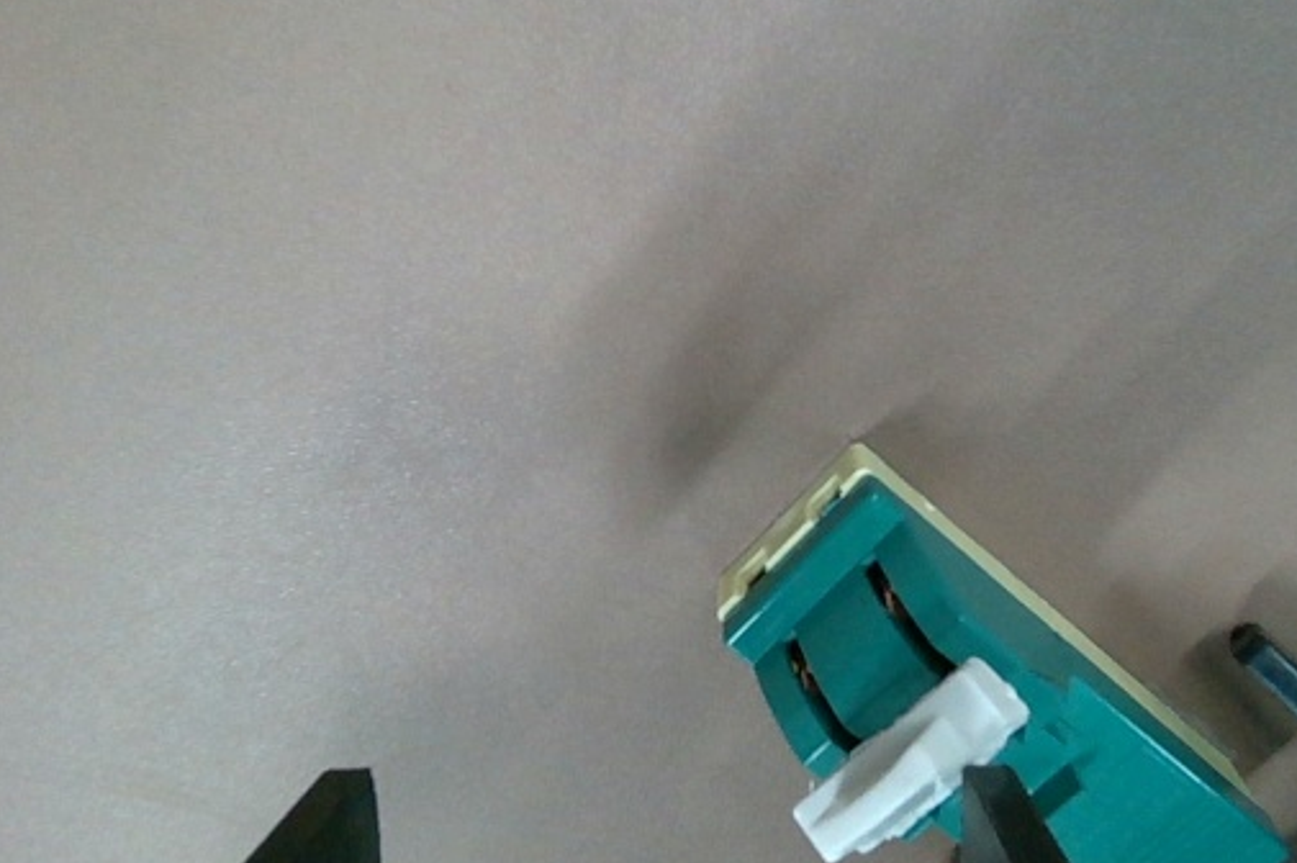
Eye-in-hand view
For the slowest grab of the white slider, should the gripper parked at the left or right edge of the picture be used?
Answer:
left
If the robot was trying to centre the switch, did its aim overshoot to the right?
Answer:
no
Which side should I shove the white slider from, right or left, so it slides out of the frame across the more distant side edge?
Answer:
right
